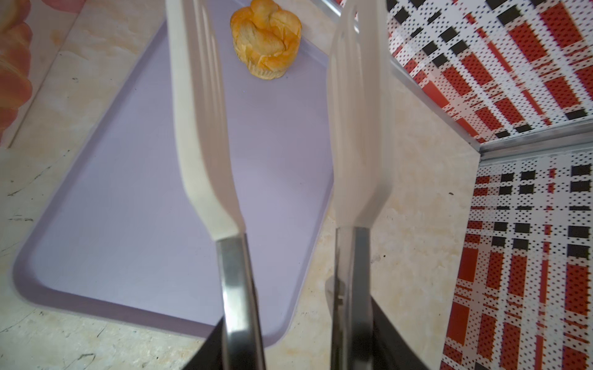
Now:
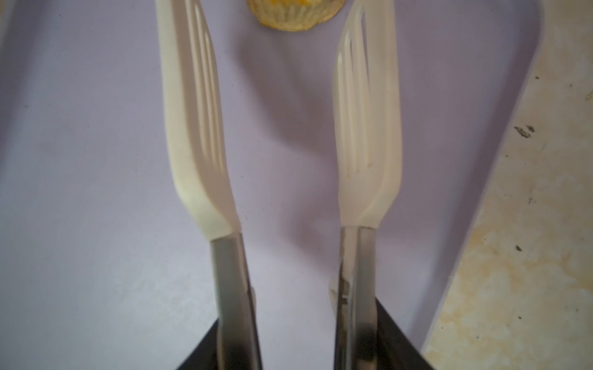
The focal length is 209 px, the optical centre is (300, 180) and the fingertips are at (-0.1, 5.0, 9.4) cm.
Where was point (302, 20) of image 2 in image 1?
[268, 75]
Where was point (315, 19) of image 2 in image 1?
[274, 76]
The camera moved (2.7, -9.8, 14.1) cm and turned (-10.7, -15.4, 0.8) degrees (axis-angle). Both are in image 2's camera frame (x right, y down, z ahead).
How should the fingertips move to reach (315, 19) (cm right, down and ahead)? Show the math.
Same point in image 1: (274, 76)
Lens distortion: small
Corrected for the turn = (274, 76) rotated by (10.7, 15.4, -0.8) degrees = (329, 21)
Disparity in x = 329 - 315 = 14 px
Pixels from centre = 329 - 300 = 29 px
Depth = (focal length * move right - pixels from centre * move ahead) / disparity = (209 * 2.7 - 29 * 14.1) / 14 = (564.3 - 408.9) / 14 = 155.4 / 14 = 11.1 cm
Right of the camera ~ 0.8 cm
Down from the camera ~ -8.1 cm
From the fingertips = (right, down, depth) - fingertips = (0.8, -8.1, 11.1) - (-0.1, 5.0, 9.4) = (0.9, -13.1, 1.7) cm
Would the fingertips close on that exact spot? no
